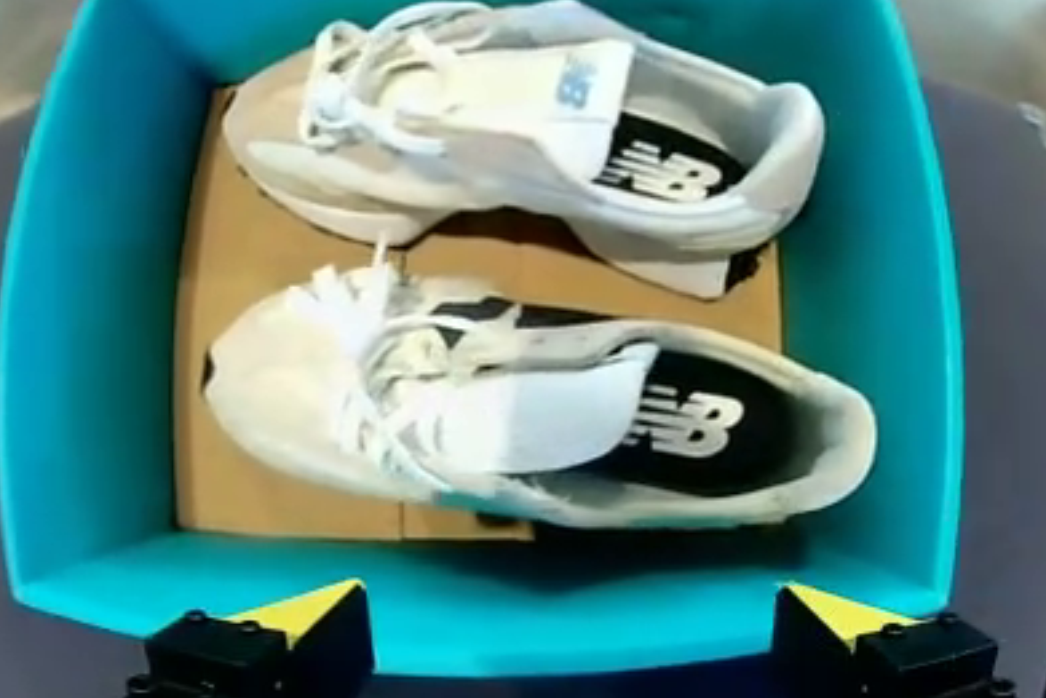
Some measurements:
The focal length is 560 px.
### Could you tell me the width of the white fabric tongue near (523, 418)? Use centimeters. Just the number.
3.2

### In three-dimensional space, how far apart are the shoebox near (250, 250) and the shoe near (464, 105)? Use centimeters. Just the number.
16.2

